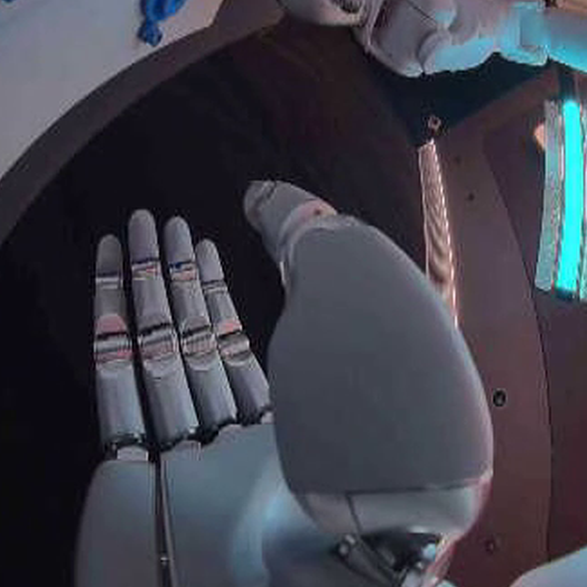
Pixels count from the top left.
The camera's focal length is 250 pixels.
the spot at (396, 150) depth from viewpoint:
186.2 cm
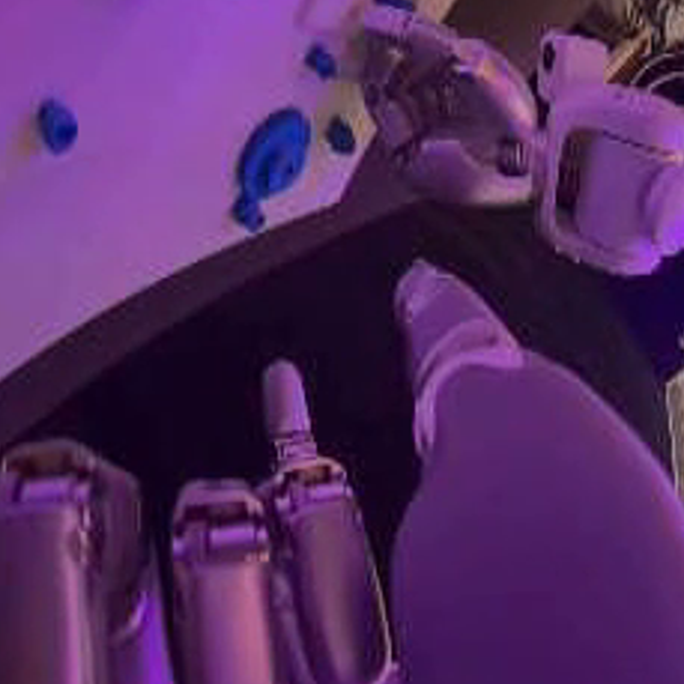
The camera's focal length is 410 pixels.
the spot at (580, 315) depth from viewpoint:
178.3 cm
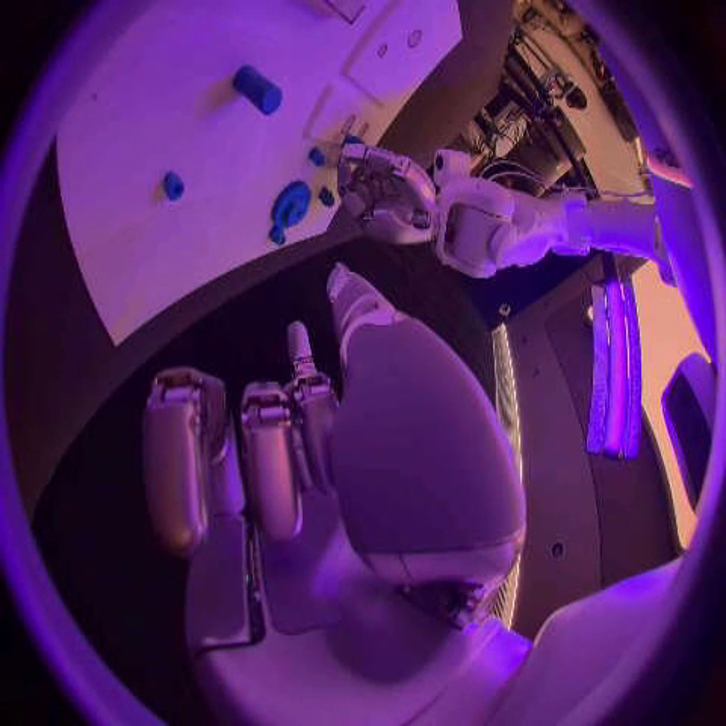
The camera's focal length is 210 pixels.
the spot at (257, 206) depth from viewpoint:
19.5 cm
